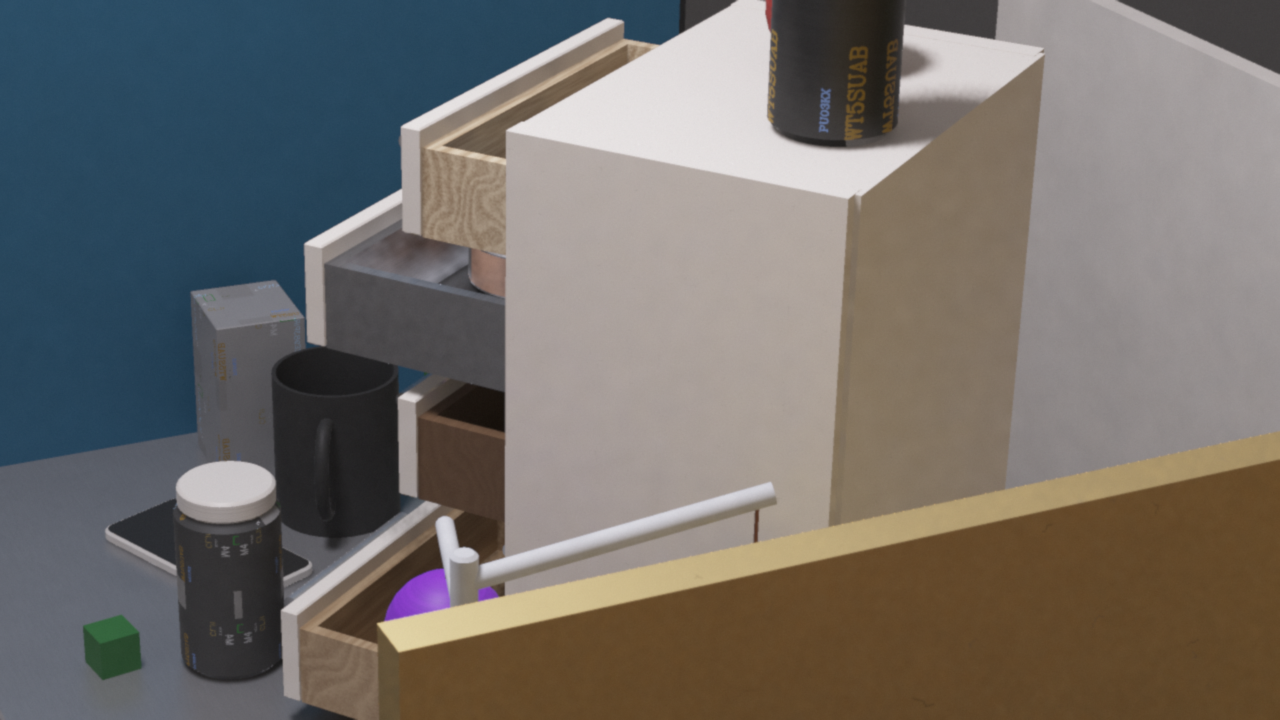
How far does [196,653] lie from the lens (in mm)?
1681

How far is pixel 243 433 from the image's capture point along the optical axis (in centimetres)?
192.6

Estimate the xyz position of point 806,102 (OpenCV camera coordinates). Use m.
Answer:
(0.087, -0.135, 1.351)

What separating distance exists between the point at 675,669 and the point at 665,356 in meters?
0.50

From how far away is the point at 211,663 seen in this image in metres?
1.68

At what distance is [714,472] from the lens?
138.9 cm

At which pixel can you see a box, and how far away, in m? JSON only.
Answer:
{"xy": [240, 367], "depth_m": 1.904}

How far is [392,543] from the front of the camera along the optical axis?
1.70m

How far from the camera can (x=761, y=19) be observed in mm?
1572

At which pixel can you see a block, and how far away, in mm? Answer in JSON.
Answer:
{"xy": [112, 647], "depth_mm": 1679}

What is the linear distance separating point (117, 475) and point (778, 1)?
81.1 centimetres

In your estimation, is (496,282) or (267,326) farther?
(267,326)

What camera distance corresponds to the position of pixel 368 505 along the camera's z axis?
1.87 meters

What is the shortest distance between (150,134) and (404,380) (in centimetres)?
30.7

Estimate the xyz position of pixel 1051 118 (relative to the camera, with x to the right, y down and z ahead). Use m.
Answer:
(0.347, -0.204, 2.183)

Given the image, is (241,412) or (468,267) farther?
(241,412)

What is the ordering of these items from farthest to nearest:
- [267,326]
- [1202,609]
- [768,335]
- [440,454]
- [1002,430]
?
[267,326] → [1002,430] → [440,454] → [768,335] → [1202,609]

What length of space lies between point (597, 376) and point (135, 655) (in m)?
0.46

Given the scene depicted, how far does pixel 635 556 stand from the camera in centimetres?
143.5
